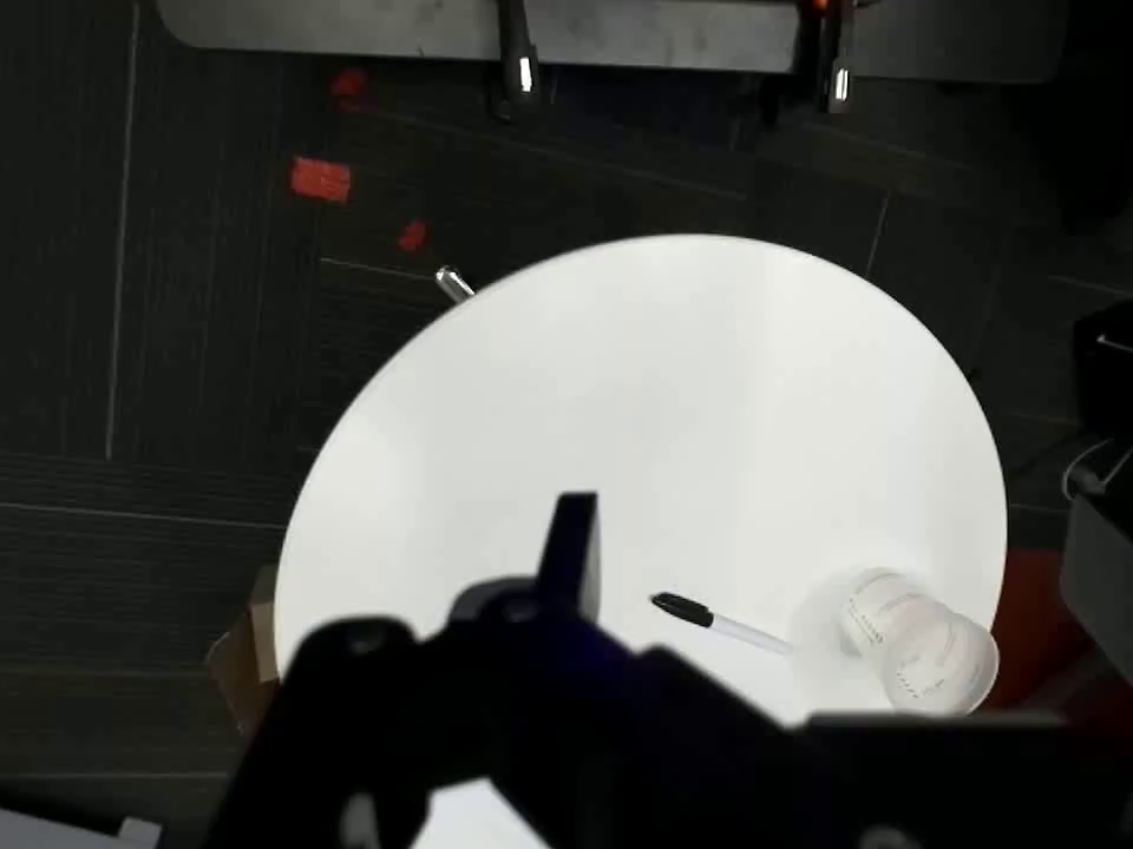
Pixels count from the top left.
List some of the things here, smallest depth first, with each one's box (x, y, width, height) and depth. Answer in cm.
- clear plastic cup: [840, 568, 158, 149], 64.2 cm
- cardboard box: [205, 566, 74, 171], 112.1 cm
- red tape piece: [330, 66, 37, 34], 113.8 cm
- red tape piece: [290, 157, 61, 47], 116.4 cm

